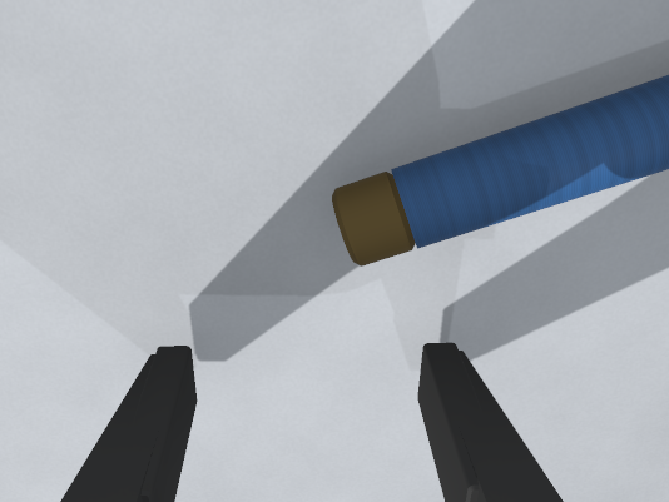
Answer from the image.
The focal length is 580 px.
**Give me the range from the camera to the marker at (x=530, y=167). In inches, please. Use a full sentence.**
The marker at (x=530, y=167) sits 3.8 inches from the camera.

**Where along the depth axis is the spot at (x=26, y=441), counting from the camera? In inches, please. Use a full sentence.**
The distance between the camera and the spot at (x=26, y=441) comes out to 5.6 inches.

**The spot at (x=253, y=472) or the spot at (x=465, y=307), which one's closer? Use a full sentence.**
Depth-wise, of the spot at (x=465, y=307) and the spot at (x=253, y=472), the nearer is the spot at (x=465, y=307).

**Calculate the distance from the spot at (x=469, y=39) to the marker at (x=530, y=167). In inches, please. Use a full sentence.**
The straight-line distance between the spot at (x=469, y=39) and the marker at (x=530, y=167) is 1.0 inches.

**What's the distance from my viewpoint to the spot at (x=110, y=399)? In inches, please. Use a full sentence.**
The depth at the spot at (x=110, y=399) is 5.4 inches.

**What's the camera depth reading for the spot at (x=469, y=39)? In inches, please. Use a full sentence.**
In this image, the depth of the spot at (x=469, y=39) is roughly 3.9 inches.

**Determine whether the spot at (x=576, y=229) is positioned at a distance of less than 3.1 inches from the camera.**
no

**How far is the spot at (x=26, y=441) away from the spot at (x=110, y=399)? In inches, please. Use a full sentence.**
Going straight from the spot at (x=26, y=441) to the spot at (x=110, y=399) covers 1.1 inches.

